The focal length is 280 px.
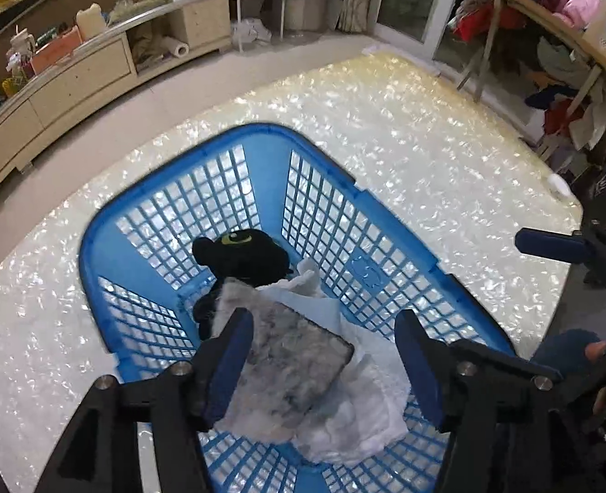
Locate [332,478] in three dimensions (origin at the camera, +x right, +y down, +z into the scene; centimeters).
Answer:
(2.0, 19.0, 17.1)

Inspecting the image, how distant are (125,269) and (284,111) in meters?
0.33

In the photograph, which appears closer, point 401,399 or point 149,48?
point 401,399

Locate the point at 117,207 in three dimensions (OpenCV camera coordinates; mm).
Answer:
(-123, -24, 154)

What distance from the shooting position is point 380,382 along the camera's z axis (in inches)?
7.46

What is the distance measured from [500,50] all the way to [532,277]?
0.74 metres

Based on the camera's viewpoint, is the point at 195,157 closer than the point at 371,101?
Yes

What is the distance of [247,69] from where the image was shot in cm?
121.4

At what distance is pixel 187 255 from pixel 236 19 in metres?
1.65

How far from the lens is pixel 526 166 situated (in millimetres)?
394

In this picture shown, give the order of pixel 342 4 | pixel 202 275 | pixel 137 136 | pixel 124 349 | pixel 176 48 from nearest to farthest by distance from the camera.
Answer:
pixel 124 349 < pixel 202 275 < pixel 137 136 < pixel 176 48 < pixel 342 4

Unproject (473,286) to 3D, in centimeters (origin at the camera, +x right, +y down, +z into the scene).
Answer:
(19.4, 4.7, 27.7)

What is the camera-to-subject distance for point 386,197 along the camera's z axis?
327mm

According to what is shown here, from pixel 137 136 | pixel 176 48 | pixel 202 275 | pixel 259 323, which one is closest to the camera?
pixel 259 323

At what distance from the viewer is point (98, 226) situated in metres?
0.15

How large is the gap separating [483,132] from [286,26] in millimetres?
1591

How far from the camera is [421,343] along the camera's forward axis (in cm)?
8.8

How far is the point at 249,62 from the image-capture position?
124.9 centimetres

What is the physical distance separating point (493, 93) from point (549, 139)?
3.854 feet

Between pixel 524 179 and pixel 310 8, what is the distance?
5.582 feet

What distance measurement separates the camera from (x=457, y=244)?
0.30 m

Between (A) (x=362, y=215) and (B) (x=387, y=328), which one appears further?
(B) (x=387, y=328)

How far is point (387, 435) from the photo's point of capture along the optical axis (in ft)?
0.54
